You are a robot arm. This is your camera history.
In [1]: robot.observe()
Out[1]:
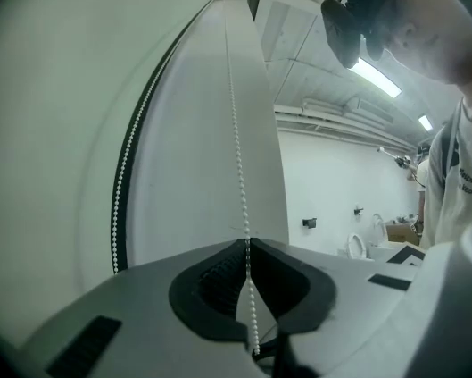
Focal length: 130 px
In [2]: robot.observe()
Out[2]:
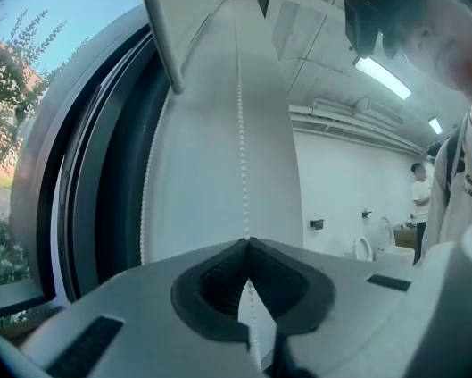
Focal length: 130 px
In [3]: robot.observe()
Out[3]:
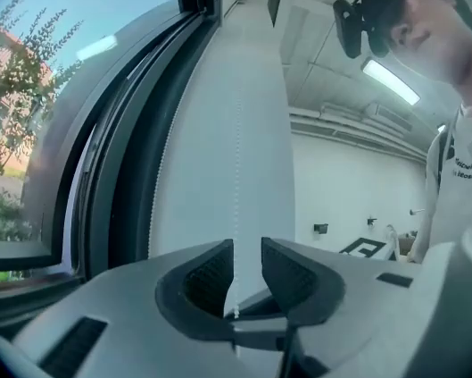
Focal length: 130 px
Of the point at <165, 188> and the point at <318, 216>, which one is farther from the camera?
The point at <318, 216>.
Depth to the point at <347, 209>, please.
164 cm.
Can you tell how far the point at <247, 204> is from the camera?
20 cm.
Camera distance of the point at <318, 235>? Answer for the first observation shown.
165 cm.
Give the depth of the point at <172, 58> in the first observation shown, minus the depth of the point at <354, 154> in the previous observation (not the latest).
-164 cm.
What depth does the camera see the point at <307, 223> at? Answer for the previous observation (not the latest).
162 cm.
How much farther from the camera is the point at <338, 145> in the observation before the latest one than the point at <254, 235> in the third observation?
167 cm.
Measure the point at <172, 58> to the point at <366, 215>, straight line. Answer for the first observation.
301 cm.
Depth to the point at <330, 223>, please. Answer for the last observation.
160 cm.
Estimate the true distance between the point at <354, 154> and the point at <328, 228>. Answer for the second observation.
145 cm.
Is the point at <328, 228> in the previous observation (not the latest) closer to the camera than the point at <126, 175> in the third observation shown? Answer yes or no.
No.
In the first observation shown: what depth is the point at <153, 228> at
17 cm.
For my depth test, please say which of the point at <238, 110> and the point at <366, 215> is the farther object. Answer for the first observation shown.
The point at <366, 215>.
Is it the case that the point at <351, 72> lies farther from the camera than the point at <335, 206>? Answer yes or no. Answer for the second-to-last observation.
No.
